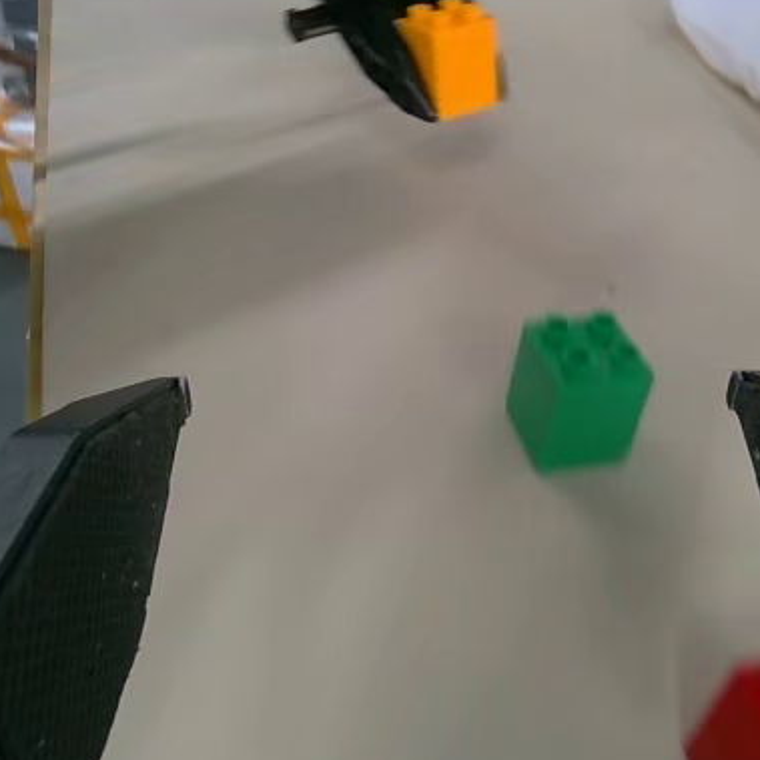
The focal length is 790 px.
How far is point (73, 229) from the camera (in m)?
0.350
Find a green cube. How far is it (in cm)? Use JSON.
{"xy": [584, 380], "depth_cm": 23.5}
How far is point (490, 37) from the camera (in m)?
0.346
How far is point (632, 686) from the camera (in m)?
0.205
